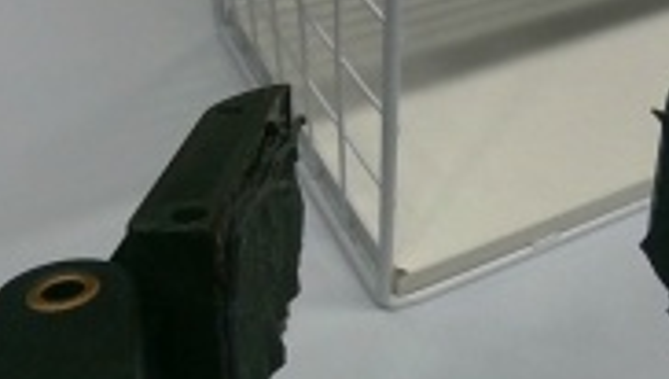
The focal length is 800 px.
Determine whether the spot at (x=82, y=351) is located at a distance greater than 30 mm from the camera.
yes
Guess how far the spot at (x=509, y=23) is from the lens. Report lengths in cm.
roughly 31 cm
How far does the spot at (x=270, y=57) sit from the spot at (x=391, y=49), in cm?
roughly 14 cm
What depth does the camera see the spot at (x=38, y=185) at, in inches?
roughly 11 in
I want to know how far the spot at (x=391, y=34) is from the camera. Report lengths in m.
roughly 0.17 m
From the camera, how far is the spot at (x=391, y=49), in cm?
roughly 17 cm
